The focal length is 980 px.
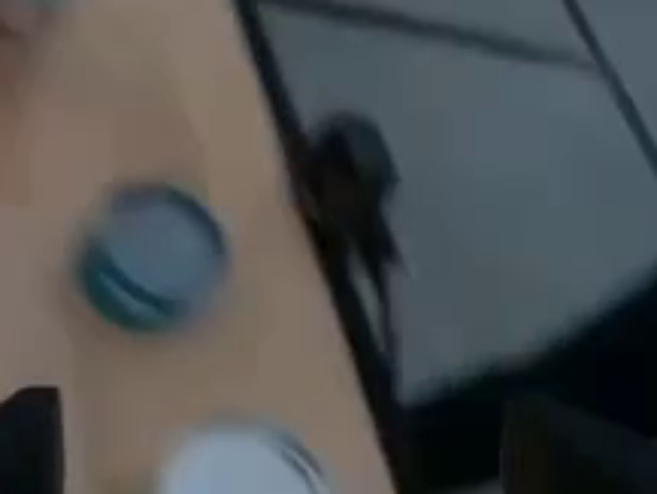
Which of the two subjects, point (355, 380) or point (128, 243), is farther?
point (355, 380)

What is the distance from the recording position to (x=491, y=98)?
93.74 inches

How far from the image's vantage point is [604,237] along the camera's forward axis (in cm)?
230.9

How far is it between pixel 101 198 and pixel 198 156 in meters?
0.069

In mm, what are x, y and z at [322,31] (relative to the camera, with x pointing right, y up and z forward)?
(-20, 467, 2163)

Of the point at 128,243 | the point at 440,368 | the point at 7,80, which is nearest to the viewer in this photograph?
the point at 128,243

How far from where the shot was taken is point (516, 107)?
2.421m

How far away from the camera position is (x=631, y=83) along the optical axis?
2.793 meters

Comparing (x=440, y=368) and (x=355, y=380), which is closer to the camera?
(x=355, y=380)

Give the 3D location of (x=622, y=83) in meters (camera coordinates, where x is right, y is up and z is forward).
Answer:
(0.781, 0.439, 2.763)

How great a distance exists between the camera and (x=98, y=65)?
1.676 ft

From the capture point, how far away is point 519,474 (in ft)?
0.349

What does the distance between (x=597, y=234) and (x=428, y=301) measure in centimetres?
61.5

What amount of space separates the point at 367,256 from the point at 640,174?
7.200 ft

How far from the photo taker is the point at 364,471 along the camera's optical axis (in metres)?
0.462

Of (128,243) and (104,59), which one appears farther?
(104,59)

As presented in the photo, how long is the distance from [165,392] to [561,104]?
225.5 cm

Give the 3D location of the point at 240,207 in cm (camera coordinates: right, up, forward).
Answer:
(-4.7, 2.0, 51.1)

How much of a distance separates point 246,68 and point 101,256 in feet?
0.640

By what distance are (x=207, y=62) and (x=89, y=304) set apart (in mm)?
189

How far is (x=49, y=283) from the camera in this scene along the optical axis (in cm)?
42.2

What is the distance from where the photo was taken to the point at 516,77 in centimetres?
249.4

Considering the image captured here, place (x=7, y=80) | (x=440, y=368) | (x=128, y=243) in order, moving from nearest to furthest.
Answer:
(x=128, y=243) → (x=7, y=80) → (x=440, y=368)
